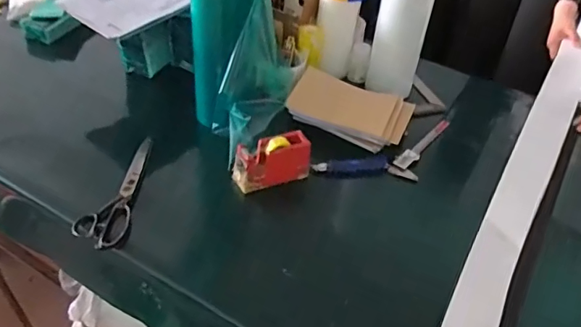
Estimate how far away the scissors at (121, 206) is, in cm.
87.9
